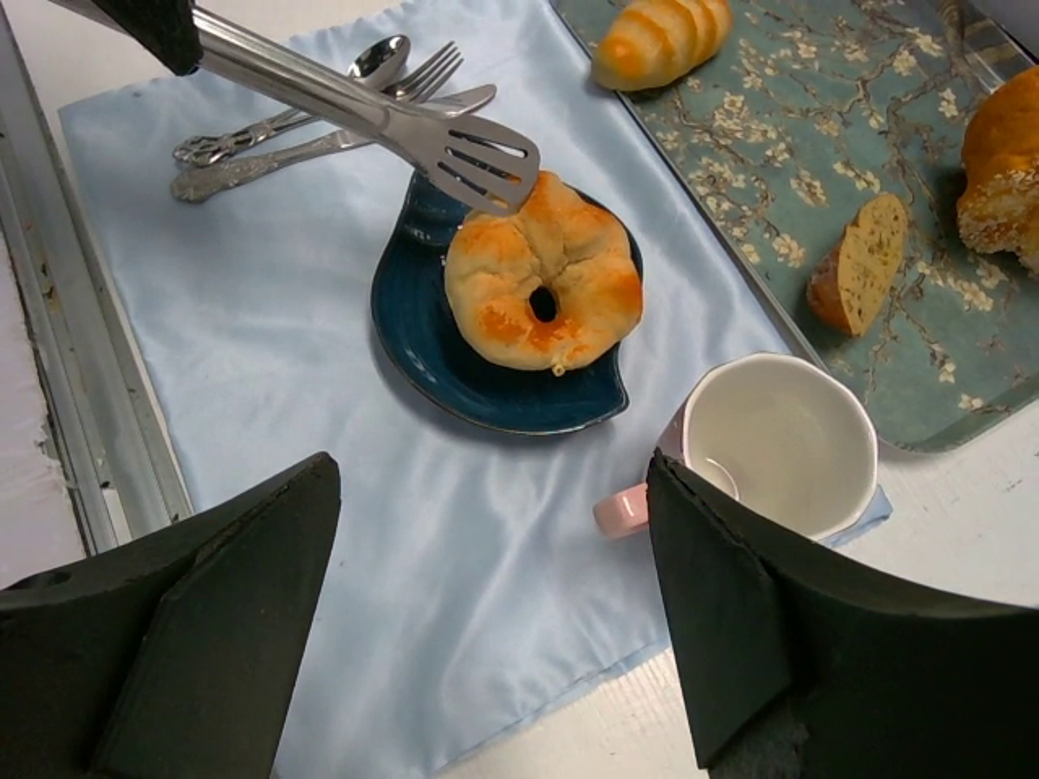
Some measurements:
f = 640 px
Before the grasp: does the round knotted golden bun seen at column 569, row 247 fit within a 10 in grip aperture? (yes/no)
Yes
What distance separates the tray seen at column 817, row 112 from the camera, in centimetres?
46.2 cm
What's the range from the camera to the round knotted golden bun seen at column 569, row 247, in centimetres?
33.9 cm
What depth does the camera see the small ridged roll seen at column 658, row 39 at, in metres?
0.419 m
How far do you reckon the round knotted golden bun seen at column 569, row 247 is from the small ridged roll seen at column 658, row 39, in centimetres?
19.0 cm
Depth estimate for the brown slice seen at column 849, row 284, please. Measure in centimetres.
36.6 cm
